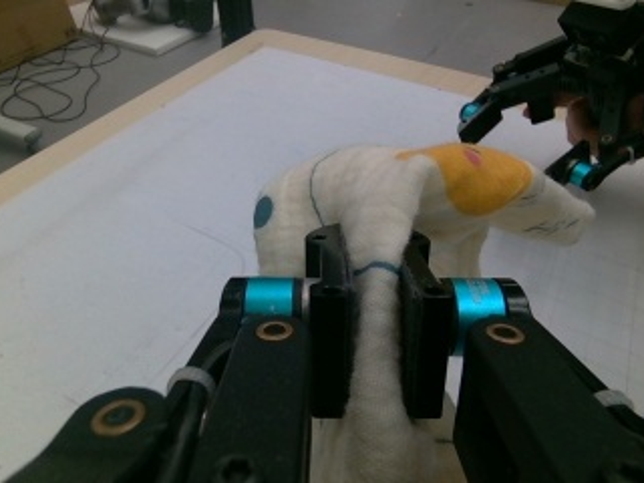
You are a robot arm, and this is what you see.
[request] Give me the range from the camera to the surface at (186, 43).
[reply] about 219.2 centimetres
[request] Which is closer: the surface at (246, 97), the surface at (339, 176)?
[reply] the surface at (339, 176)
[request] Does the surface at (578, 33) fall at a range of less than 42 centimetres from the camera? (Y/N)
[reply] Y
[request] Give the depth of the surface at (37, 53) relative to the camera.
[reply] about 207.6 centimetres
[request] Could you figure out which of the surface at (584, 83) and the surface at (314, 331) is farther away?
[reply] the surface at (584, 83)
